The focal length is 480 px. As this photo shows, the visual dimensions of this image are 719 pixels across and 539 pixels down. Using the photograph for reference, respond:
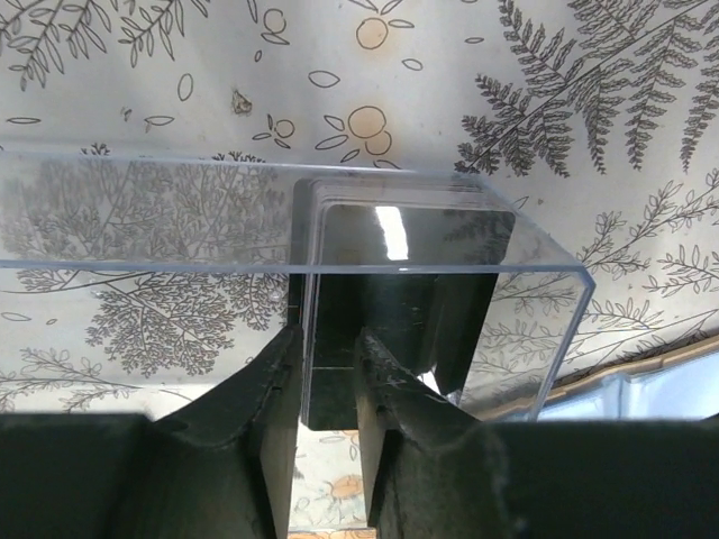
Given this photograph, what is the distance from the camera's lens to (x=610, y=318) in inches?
7.94

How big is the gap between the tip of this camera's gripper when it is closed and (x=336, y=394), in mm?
25

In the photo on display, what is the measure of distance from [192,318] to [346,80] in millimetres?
96

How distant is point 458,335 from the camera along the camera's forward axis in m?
0.16

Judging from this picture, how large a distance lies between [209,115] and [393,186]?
57 millimetres

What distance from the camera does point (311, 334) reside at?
0.15 metres

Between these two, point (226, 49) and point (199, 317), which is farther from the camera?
point (199, 317)

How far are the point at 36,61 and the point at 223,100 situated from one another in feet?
0.16

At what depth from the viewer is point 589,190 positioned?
16.8cm

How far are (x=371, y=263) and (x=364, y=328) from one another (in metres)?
0.03

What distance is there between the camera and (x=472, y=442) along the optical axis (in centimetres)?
3.5

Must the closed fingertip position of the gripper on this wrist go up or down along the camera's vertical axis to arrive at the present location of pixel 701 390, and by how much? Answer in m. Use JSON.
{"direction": "down", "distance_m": 0.033}

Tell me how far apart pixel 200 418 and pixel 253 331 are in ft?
0.34

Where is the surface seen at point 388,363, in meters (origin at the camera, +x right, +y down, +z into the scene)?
(0.006, 0.021, 0.109)

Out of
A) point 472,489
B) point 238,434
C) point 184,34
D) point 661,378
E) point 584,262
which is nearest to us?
point 472,489

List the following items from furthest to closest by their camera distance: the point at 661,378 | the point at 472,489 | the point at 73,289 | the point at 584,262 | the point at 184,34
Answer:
the point at 661,378, the point at 584,262, the point at 73,289, the point at 184,34, the point at 472,489

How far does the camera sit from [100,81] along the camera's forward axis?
127 millimetres

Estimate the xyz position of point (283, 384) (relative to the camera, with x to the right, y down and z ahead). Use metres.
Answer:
(-0.015, 0.023, 0.095)

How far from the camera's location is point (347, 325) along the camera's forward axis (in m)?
0.15

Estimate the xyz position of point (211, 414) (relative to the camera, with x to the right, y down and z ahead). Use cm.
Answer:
(-2.4, 2.4, 7.7)

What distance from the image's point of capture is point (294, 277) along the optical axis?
0.541 ft

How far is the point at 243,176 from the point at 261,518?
104 mm

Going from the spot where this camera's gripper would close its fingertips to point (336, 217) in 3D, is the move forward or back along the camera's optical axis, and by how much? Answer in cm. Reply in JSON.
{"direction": "back", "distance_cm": 2.0}

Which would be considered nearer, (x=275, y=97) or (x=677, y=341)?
(x=275, y=97)

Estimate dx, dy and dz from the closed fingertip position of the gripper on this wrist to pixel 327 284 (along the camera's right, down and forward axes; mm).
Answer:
(1, -16, -8)

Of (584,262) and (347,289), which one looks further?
(584,262)

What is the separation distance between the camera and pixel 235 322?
17.4 cm
